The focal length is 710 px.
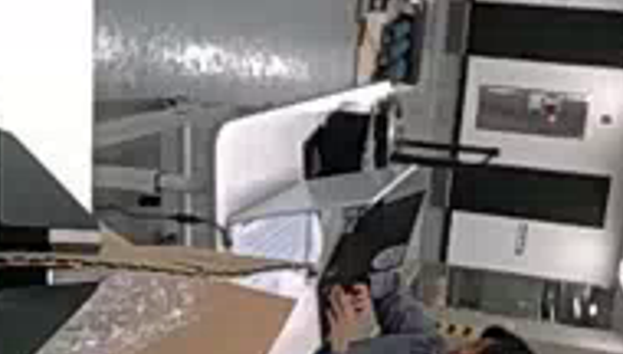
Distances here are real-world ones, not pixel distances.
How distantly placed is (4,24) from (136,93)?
1844 millimetres

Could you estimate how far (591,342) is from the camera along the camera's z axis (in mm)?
7773

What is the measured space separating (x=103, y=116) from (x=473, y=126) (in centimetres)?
841.6

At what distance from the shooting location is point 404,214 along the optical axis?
5.477ft

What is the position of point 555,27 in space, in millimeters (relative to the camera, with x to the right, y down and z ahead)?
(3251, -1973, 9372)

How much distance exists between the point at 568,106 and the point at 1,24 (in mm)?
9779

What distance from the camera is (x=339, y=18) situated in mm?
4065

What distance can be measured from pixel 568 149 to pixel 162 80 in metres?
8.230

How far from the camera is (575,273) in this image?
9.858 metres

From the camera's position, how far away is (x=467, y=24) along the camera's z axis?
9610mm

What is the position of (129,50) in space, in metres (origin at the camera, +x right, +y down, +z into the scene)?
(-0.537, -0.372, 2.254)

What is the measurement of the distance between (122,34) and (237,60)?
30.32 inches

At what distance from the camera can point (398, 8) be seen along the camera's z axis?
17.126 feet

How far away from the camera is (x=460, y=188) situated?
10286 millimetres

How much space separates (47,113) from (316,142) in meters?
1.013

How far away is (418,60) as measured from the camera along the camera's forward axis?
5.889 meters

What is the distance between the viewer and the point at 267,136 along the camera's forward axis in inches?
50.14

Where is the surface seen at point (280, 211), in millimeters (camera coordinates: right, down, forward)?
(-46, 56, 1128)
